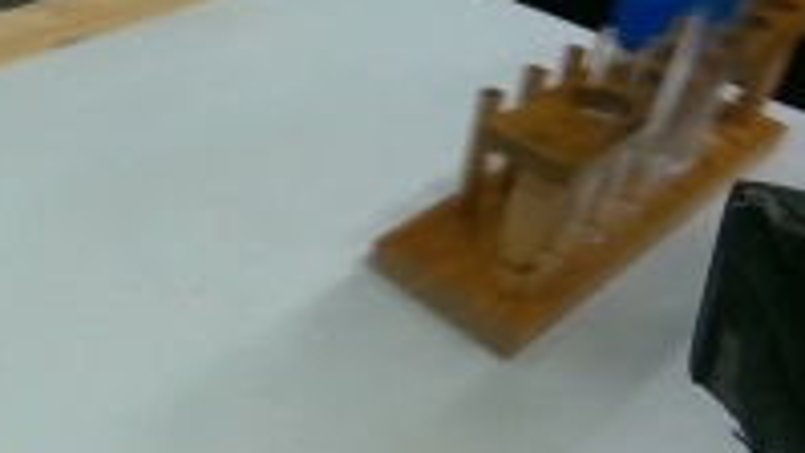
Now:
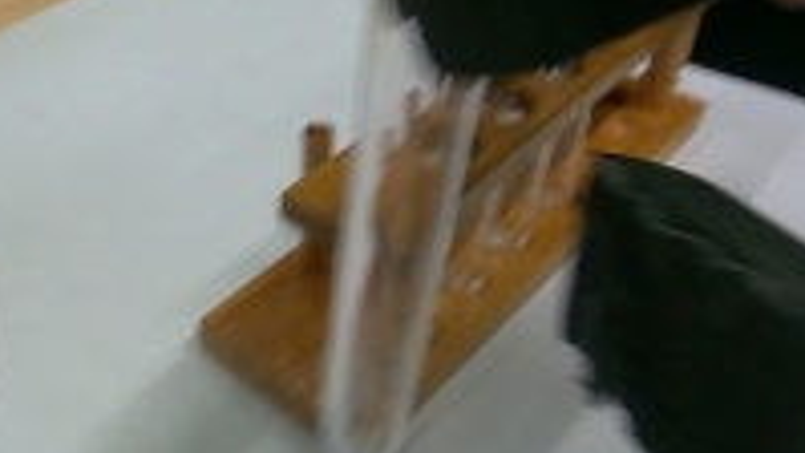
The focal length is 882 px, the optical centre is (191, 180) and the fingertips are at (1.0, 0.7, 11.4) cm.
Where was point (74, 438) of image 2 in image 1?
[270, 319]
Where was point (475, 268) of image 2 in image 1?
[598, 226]
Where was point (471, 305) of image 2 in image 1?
[594, 253]
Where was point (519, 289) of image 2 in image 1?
[631, 247]
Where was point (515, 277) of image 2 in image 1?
[630, 236]
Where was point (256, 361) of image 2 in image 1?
[420, 276]
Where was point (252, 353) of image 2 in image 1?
[417, 269]
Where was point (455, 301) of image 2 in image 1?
[582, 248]
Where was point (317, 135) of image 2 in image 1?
[492, 95]
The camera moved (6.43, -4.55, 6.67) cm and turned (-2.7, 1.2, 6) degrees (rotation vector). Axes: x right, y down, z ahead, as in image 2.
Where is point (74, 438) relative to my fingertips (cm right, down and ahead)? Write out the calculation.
Match in image 1: (270, 319)
Lens distortion: small
With the camera's turn undone = (270, 319) rotated by (2.7, -1.2, -6) degrees = (263, 269)
Parallax in x = 263 - 74 = 189 px
Pixels from centre = 263 - 191 = 72 px
Depth = (focal length × move right - pixels from centre × move ahead) / parallax = (882 × 6.43 - 72 × 6.67) / 189 = (5671.26 - 480.24) / 189 = 5191.02 / 189 = 27.5 cm
Right of the camera = (x - centre x) × depth / focal length = (74 - 191) × 27.5 / 882 = -3.6 cm
Down from the camera = (y - centre y) × depth / focal length = (438 - 180) × 27.5 / 882 = 8.0 cm
From the fingertips = (right, down, depth) - fingertips = (-3.6, 8.0, 27.5) - (1.0, 0.7, 11.4) = (-4.6, 7.3, 16.1) cm
Between the fingers? no
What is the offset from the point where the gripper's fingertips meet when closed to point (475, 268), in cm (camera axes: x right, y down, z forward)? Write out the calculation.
Match in image 1: (598, 226)
Lens distortion: small
With the camera's turn undone = (598, 226) rotated by (2.7, -1.2, -6) degrees = (576, 143)
Parallax in y = 143 - 268 = -125 px
Pixels from centre = 143 - 180 = -37 px
Depth = (focal length × move down - pixels from centre × move ahead) / parallax = (882 × (-4.55) - (-37) × 6.67) / (-125) = (-4013.1 - (-246.79)) / (-125) = -3766.31 / (-125) = 30.1 cm
Right of the camera = (x - centre x) × depth / focal length = (475 - 191) × 30.1 / 882 = 9.7 cm
Down from the camera = (y - centre y) × depth / focal length = (268 - 180) × 30.1 / 882 = 3.0 cm
From the fingertips = (right, down, depth) - fingertips = (9.7, 3.0, 30.1) - (1.0, 0.7, 11.4) = (8.7, 2.3, 18.7) cm
Between the fingers? no
